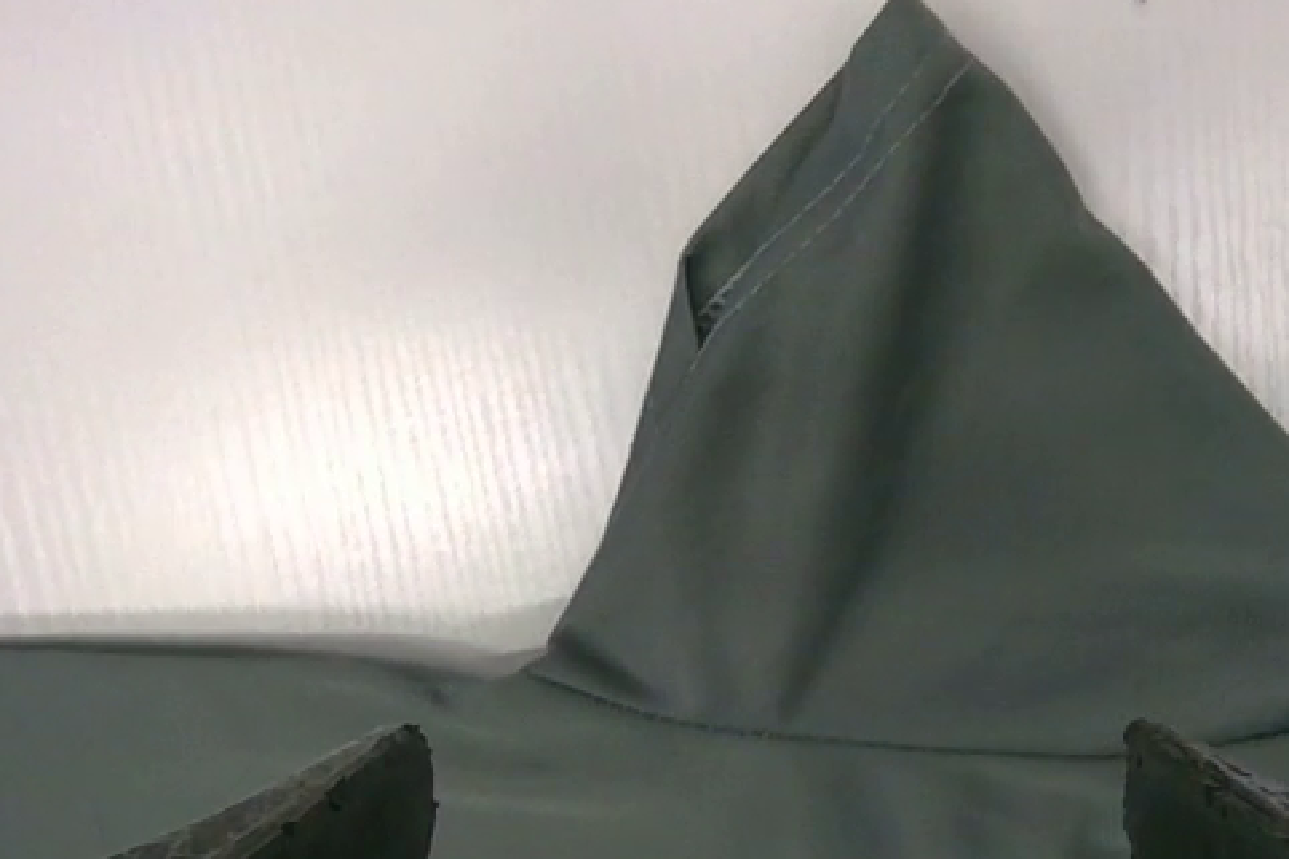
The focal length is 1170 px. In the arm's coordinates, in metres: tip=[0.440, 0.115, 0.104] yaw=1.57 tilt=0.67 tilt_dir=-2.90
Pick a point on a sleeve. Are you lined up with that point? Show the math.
Sleeve: at (921, 378)
Where the gripper would land if lowered straight down: (860, 620)
Offset right in the picture ≈ 0.011 m
Offset up in the picture ≈ 0.048 m
Picture right, in the arm's axes = (cos(yaw), sin(yaw)) = (cos(1.57), sin(1.57)) = (0.001, 1.000)
Picture up, in the arm's axes = (-sin(yaw), cos(yaw)) = (-1.000, 0.001)
Move = offset right × picture right + offset up × picture up = 0.011 × (0.001, 1.000) + 0.048 × (-1.000, 0.001) = (-0.048, 0.011) m
Goal = tip + move = (0.440, 0.115) + (-0.048, 0.011) = (0.392, 0.126) m
Length of the move = √((-0.048)² + 0.011²) = 0.049 m
Lined up (within 0.02 m)? 0.049 ≥ 0.02, so no
